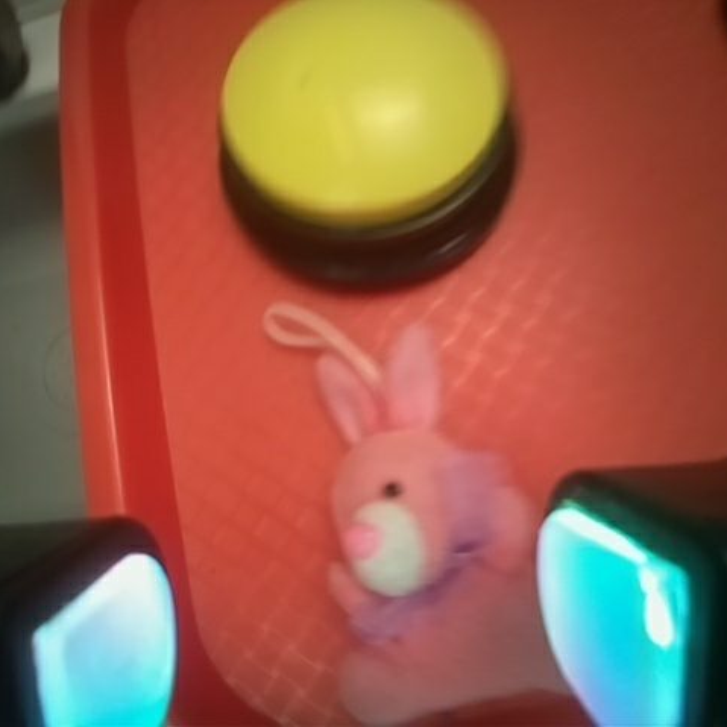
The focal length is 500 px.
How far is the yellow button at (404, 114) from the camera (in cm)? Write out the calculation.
Physical span ≈ 7.0 cm
Opposite edges: (222, 114), (504, 114)
Span in the image = 504 - 222 = 282 px
Depth = focal length · physical span / span in the image = 500 · 7.0 / 282 = 12.4 cm
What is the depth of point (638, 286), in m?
0.140
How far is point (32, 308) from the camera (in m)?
0.166
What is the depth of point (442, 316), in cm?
14.3
